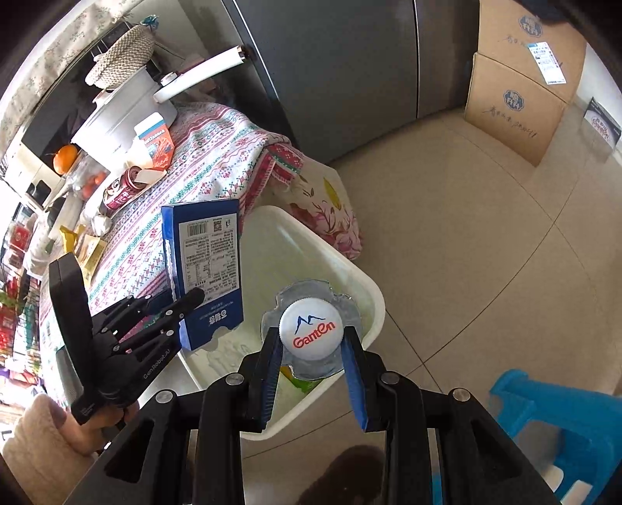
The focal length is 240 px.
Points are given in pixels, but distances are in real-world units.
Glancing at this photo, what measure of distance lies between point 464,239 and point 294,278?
414 millimetres

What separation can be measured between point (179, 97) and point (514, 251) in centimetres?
96.0

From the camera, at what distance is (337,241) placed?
0.39 meters

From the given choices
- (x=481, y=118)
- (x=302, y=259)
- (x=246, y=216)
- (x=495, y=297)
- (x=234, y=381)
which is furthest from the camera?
(x=481, y=118)

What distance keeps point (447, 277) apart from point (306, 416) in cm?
41.8

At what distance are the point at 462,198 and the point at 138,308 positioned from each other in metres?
0.68

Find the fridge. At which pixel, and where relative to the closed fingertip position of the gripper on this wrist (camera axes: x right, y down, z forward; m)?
[350,70], offset (0.080, -0.470, 0.240)

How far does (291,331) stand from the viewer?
0.11 m

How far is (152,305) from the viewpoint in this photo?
201 mm

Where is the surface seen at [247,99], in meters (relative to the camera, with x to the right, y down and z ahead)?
(-0.185, -0.494, 0.529)

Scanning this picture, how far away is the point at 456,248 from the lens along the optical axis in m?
0.47

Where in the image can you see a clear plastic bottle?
(310, 330)

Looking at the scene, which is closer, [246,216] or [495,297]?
[246,216]

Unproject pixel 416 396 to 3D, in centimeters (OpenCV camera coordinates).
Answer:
(3.4, 4.1, 6.6)

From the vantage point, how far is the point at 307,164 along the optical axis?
321mm

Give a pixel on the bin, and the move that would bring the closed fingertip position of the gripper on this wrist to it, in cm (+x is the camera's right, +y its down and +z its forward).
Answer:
[311,249], offset (-0.2, -6.4, 14.5)

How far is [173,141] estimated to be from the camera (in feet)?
1.18

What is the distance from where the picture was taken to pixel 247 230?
30.5 centimetres

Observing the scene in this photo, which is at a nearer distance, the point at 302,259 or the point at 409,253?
the point at 302,259

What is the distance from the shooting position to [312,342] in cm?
10.6
